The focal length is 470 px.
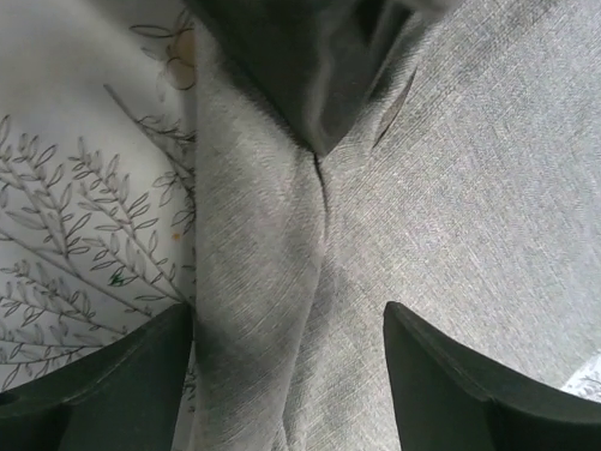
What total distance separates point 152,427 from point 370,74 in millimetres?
100

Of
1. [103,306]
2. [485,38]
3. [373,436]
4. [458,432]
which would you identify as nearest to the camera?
[458,432]

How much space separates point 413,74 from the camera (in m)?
0.156

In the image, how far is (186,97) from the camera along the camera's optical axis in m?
0.131

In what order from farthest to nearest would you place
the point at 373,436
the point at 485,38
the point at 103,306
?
the point at 373,436 > the point at 485,38 > the point at 103,306

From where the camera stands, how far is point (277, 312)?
0.139 meters

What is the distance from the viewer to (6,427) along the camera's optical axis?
5.2 centimetres

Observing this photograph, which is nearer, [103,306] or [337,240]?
[103,306]

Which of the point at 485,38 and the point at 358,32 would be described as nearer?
the point at 358,32

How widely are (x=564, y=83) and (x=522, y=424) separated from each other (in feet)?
0.548

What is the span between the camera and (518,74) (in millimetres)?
176

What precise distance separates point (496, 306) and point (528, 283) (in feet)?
0.064

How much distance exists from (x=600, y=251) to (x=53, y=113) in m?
0.240

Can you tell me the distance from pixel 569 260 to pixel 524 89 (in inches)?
3.59

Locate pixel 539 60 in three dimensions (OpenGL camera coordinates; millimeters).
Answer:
(88, 60, -178)

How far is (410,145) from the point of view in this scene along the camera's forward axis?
0.166 meters

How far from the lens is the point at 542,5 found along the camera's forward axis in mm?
169

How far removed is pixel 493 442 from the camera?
0.067 m

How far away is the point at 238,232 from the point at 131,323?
4.8cm

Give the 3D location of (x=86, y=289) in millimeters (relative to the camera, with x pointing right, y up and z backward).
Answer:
(-63, -19, -136)

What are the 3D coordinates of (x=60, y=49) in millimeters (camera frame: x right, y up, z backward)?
(-59, 43, -116)

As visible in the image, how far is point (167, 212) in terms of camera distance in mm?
139

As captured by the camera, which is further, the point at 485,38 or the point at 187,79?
the point at 485,38
